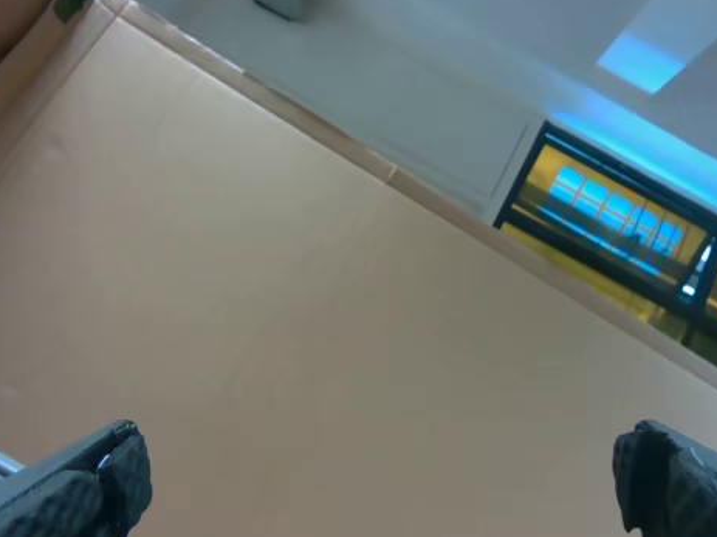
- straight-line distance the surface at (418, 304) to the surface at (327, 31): 235.2 cm.
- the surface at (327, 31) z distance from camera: 269.6 cm.
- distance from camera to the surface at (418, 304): 76.7 cm.
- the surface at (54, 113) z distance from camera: 75.4 cm.
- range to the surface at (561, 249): 256.4 cm.
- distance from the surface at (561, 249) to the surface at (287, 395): 219.2 cm.
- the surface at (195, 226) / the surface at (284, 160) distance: 16.5 cm.
